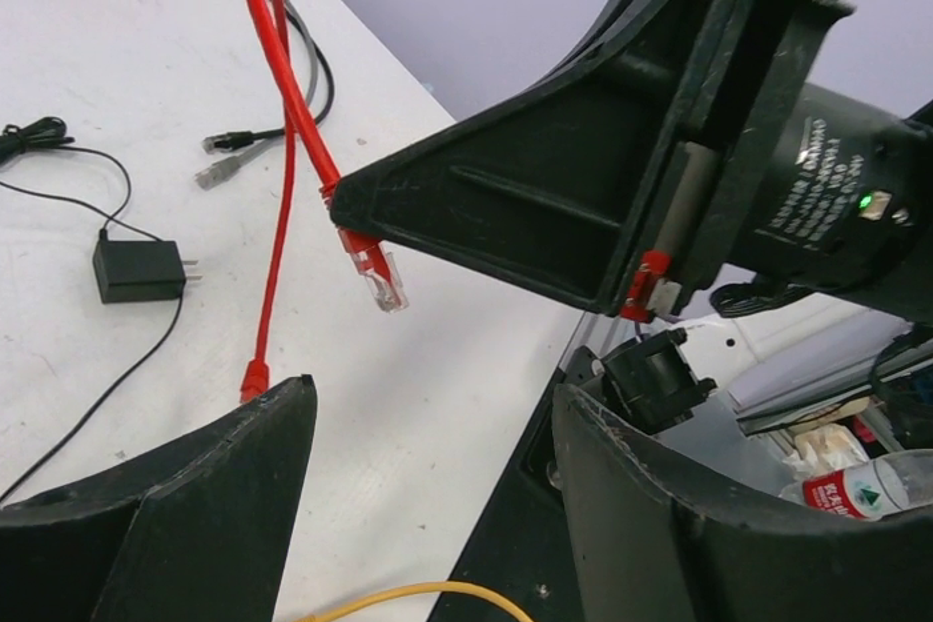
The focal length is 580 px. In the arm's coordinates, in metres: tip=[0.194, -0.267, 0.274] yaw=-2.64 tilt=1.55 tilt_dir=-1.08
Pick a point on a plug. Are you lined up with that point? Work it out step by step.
Plug: pixel (137, 265)
Going straight down, the gripper lands at: (167, 589)
Gap right in the image ≈ -0.081 m
Gap up in the image ≈ 0.179 m
Image right, in the arm's axes = (cos(yaw), sin(yaw)) = (cos(-2.64), sin(-2.64)) = (-0.877, -0.481)
Image up, in the arm's axes = (-sin(yaw), cos(yaw)) = (0.481, -0.877)
Move = gap right · image right + gap up · image up = -0.081 · (-0.877, -0.481) + 0.179 · (0.481, -0.877) = (0.157, -0.118) m
Goal = tip + move = (0.194, -0.267) + (0.157, -0.118) = (0.351, -0.385) m
Distance to move = √(0.157² + (-0.118)²) = 0.196 m
Lined up (within 0.02 m)? 0.196 ≥ 0.02, so no
